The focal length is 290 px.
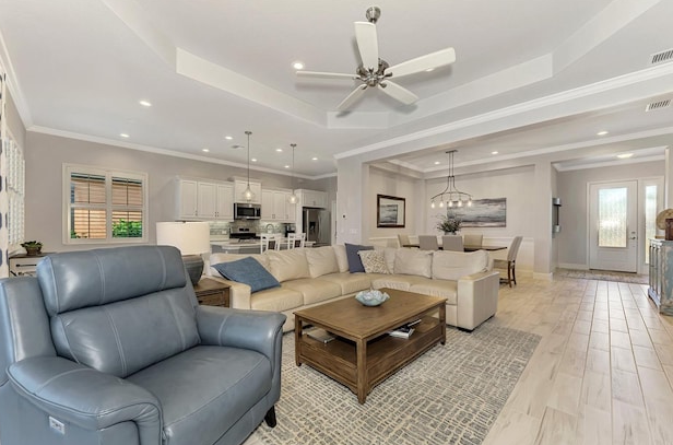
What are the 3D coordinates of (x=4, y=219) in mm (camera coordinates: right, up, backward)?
(-2801, 27, -2397)

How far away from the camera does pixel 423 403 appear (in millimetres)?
1983

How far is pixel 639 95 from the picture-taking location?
316 cm

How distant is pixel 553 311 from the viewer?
4.08m

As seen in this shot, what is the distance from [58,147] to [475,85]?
6.65m

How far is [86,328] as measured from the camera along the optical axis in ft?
4.57

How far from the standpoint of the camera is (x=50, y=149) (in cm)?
482

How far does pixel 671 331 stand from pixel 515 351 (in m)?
2.08

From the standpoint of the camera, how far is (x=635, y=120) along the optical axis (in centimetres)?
462

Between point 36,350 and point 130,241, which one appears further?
point 130,241

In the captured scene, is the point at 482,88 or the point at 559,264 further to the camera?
the point at 559,264

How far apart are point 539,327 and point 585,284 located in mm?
3328

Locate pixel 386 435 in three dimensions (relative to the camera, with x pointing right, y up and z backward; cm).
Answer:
(29, -124, -168)

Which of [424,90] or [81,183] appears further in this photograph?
[81,183]

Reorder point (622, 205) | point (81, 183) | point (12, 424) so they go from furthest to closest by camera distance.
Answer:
point (622, 205) > point (81, 183) > point (12, 424)

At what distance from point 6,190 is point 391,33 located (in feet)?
12.1

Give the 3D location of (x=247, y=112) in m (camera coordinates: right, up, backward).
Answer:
(-1.23, 1.51, -3.96)

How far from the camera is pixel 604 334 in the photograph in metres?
3.23

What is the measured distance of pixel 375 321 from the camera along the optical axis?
2.26m

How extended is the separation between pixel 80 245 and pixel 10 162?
2283 mm

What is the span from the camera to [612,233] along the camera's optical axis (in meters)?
7.08

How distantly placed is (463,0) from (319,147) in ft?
12.3

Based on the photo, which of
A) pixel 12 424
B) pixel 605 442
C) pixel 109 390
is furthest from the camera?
pixel 605 442
